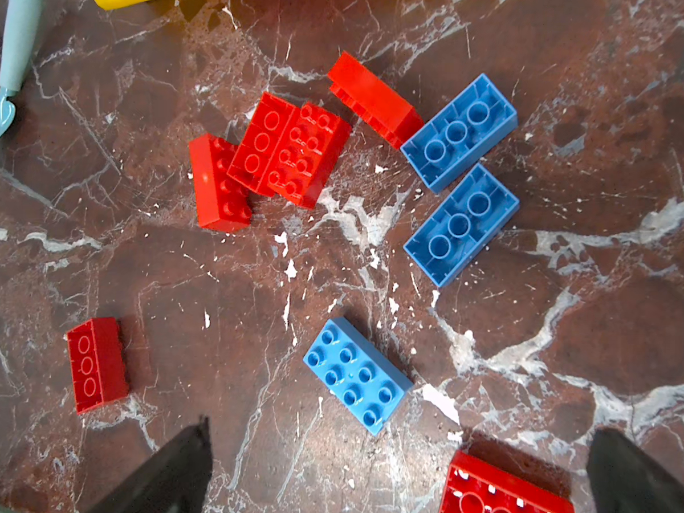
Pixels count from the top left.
Q1. Is the gripper's right side, from the camera's view, the side facing the blue brick at (478, 118)?
[A] yes
[B] no
A1. [A]

Q2. Using top-left origin pixel coordinates, which of the blue lego at (478, 206) or the blue brick at (478, 118) has the maximum vertical coordinate?
[A] the blue brick
[B] the blue lego
A2. [B]

Q3. Sweeping right in the camera image, does the gripper travel away from or toward the blue brick at (478, 118)?
[A] toward
[B] away from
A3. [A]

